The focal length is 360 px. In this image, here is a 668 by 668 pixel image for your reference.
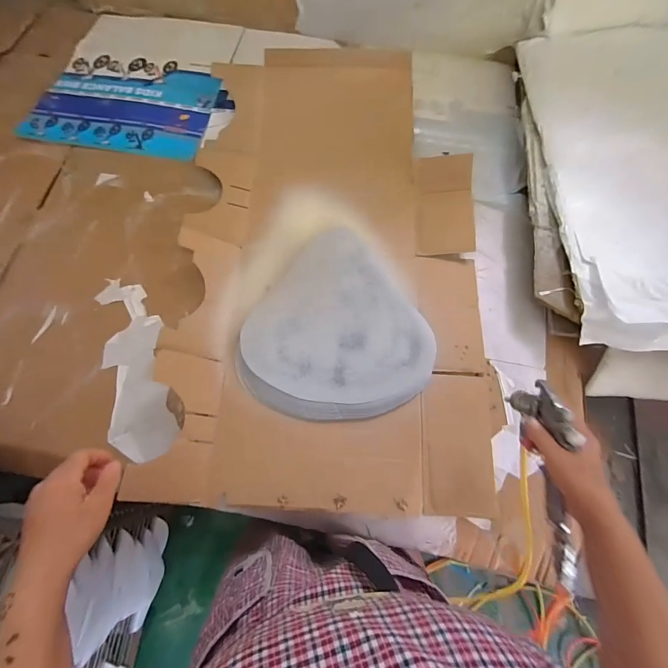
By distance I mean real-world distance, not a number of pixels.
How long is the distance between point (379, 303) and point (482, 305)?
0.699 ft

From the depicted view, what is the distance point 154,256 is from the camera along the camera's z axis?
2.401 ft

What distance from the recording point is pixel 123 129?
855 mm

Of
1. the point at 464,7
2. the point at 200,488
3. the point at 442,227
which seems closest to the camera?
the point at 200,488

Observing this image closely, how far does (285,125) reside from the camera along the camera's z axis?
85.2 centimetres

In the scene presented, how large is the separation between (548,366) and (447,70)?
2.679ft

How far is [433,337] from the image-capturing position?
0.667 metres

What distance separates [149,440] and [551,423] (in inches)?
24.16

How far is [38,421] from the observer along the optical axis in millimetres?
635

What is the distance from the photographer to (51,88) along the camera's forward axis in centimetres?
90.3

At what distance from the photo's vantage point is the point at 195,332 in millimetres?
656

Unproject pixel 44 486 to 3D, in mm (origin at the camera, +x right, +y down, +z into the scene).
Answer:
(-284, 149, 352)

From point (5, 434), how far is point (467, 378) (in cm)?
82.0

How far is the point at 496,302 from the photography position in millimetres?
714

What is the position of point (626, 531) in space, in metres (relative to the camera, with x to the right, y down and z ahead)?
(0.294, 0.198, 0.361)

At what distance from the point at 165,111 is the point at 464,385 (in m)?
0.935

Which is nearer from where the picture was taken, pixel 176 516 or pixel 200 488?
pixel 200 488

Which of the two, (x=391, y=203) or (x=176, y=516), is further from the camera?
(x=176, y=516)

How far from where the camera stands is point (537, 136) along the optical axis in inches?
29.83

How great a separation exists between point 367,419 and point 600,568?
34.8cm

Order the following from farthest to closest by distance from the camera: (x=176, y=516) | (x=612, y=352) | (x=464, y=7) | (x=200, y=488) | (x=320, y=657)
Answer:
(x=176, y=516), (x=464, y=7), (x=612, y=352), (x=200, y=488), (x=320, y=657)

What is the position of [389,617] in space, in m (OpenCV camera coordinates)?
(0.041, 0.212, 0.269)

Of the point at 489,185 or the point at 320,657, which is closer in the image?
the point at 320,657
